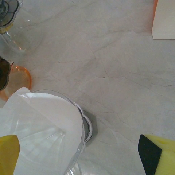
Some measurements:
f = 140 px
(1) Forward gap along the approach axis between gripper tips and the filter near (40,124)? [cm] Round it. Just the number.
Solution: 9
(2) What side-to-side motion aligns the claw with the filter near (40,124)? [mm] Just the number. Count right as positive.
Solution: -54
